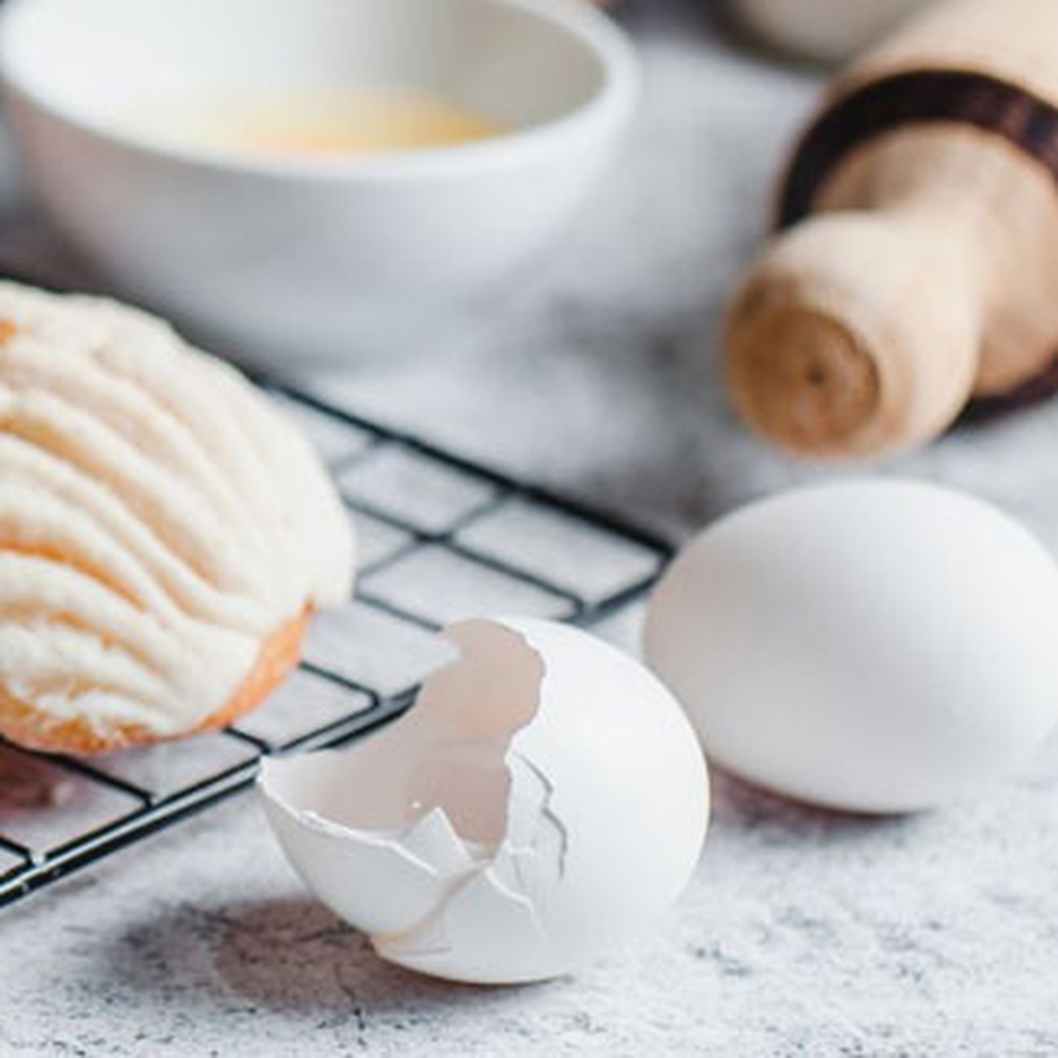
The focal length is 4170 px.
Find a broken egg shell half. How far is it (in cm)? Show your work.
Position in the image: (502, 808)
Endpoints: (297, 870), (701, 753)
Apparent size = sqrt((701 - 297)^2 + (870 - 753)^2) = 421 px
Real size: about 5.2 cm
Depth = focal length * real size / apparent size = 4170 * 5.2 / 421 = 51.5 cm
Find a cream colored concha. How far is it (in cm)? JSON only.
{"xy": [24, 515], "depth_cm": 56.6}
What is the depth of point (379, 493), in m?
0.663
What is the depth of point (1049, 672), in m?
0.552
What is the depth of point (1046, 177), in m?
0.657
